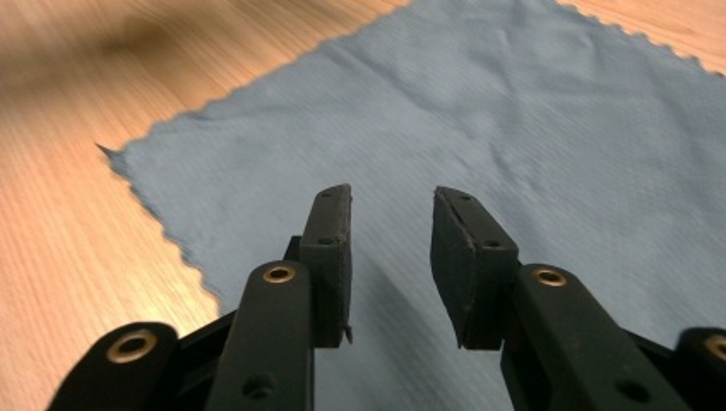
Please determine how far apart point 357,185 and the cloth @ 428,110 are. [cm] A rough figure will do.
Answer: ~5 centimeters
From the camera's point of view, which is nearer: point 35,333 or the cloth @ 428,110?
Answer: point 35,333
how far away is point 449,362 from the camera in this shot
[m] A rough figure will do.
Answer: ~0.11 meters
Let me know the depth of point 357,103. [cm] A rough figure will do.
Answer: ~18 centimeters
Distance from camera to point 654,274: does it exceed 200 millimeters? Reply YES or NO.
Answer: NO
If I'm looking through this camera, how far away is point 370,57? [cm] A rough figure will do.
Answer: ~20 centimeters
